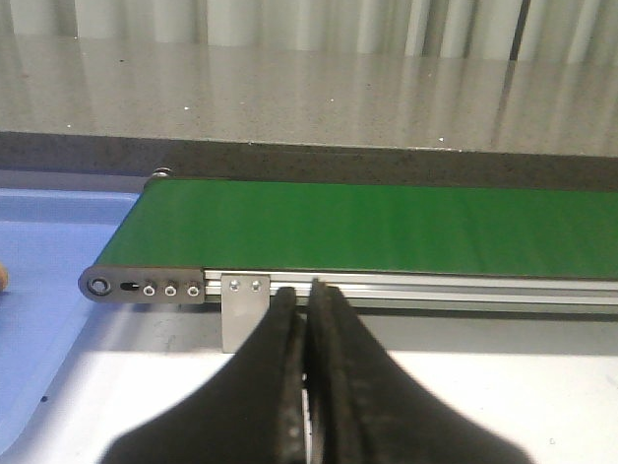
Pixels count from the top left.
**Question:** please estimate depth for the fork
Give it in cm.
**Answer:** Not in this picture

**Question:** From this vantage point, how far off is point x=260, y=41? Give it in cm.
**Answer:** 106.9

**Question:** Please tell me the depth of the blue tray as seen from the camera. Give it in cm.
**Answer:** 41.0

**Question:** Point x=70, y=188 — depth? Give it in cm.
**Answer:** 51.5

